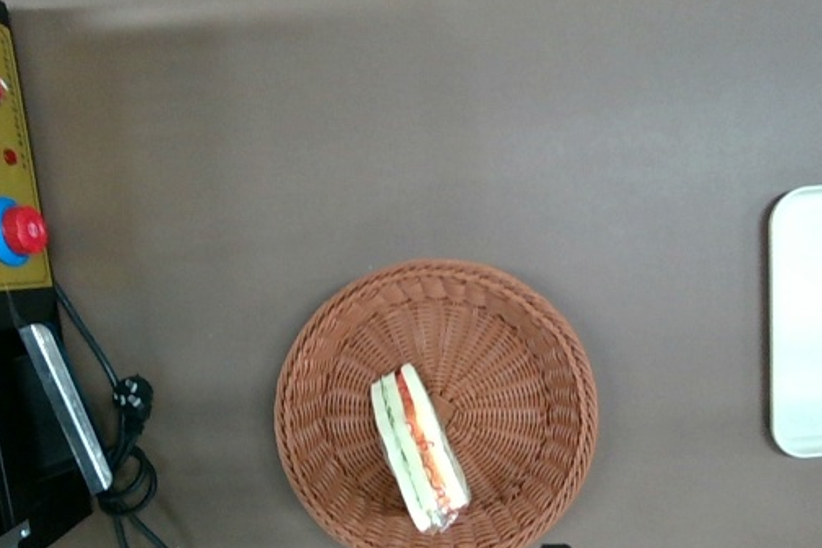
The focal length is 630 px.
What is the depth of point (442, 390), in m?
0.615
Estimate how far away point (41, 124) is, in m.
0.585
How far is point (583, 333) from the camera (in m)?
0.617
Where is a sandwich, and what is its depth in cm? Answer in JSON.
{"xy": [421, 450], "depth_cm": 53.7}
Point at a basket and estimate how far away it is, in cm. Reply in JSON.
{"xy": [516, 353], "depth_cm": 61.0}
